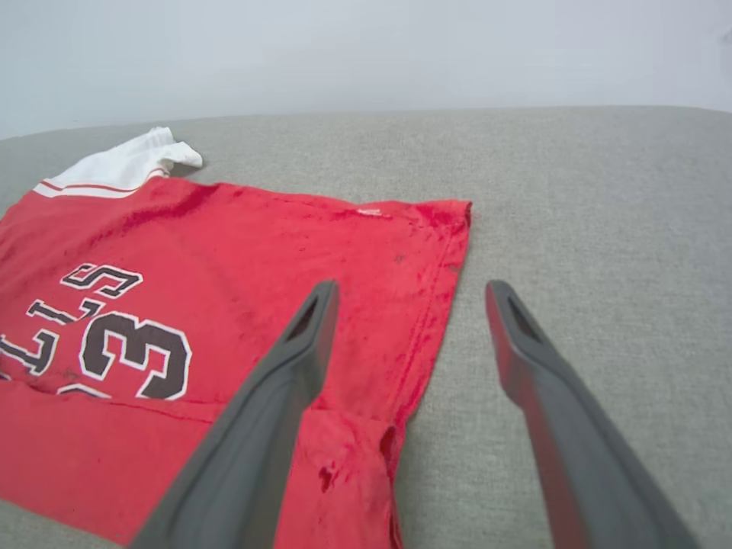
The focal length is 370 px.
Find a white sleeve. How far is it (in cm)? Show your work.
Position in the image: (115, 170)
Endpoints: (53, 197), (186, 144)
Size in the image = sqrt((186 - 53)^2 + (197 - 144)^2) = 143 px
Real size ≈ 13.4 cm
Depth = focal length * real size / size in the image = 370 * 13.4 / 143 = 34.7 cm
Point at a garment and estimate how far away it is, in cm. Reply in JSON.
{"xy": [132, 284], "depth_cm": 26.1}
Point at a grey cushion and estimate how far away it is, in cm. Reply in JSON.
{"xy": [691, 258], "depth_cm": 24.1}
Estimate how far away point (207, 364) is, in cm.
21.6
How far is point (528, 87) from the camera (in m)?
0.554
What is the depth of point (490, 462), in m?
0.178
